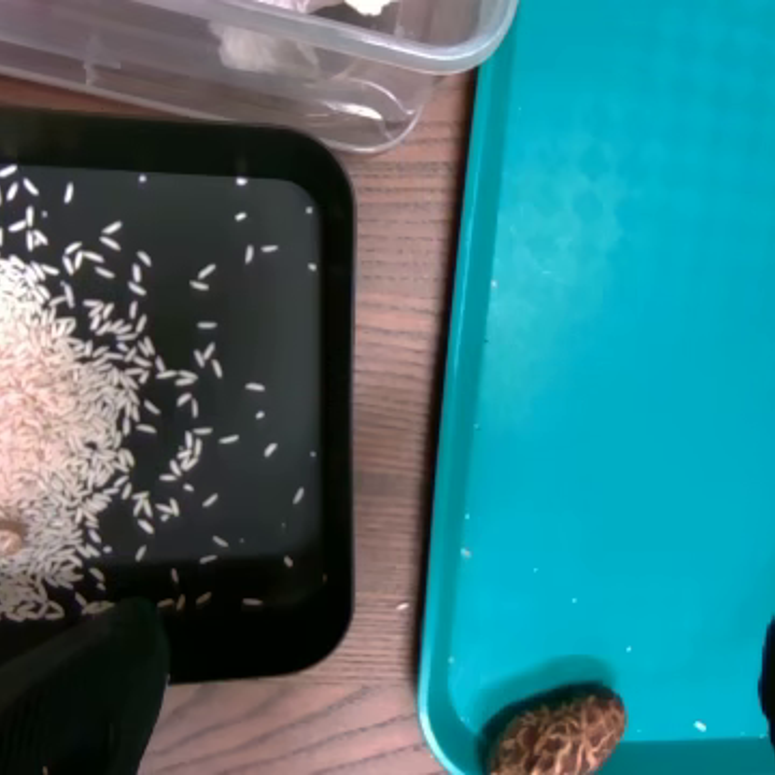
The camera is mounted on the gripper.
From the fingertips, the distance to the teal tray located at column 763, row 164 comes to 27.9 cm.
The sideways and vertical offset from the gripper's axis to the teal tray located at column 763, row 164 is 12.9 cm right and 2.6 cm up.
